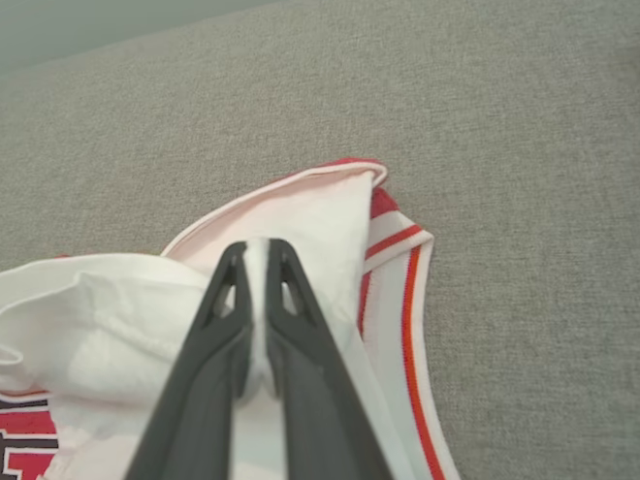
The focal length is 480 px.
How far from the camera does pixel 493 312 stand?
0.19 m

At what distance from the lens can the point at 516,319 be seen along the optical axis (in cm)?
18.3

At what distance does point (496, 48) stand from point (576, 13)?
0.04 metres

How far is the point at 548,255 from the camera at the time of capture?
192 millimetres

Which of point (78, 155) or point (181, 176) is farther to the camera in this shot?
point (78, 155)

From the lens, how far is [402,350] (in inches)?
7.22

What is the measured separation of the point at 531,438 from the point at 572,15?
20.9 cm

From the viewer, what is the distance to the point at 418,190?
21.8cm

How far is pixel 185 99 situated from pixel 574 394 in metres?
0.25

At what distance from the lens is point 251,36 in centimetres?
32.7

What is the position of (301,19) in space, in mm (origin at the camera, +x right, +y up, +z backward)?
(-12, 152, -325)

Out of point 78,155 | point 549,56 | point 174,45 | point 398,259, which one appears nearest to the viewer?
point 398,259

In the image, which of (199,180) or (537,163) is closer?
(537,163)

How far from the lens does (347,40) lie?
0.29m

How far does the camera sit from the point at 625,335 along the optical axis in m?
0.17

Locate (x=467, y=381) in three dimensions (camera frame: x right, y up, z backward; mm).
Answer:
(50, -48, -176)

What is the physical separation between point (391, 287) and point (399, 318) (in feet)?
0.04

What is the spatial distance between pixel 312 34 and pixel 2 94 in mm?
292

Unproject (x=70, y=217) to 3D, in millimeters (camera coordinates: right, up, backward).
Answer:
(-145, 13, -262)

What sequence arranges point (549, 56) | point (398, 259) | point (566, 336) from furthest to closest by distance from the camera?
point (549, 56), point (398, 259), point (566, 336)

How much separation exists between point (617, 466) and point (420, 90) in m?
0.17

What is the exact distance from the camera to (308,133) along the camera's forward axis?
251mm

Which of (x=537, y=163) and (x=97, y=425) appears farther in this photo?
(x=537, y=163)
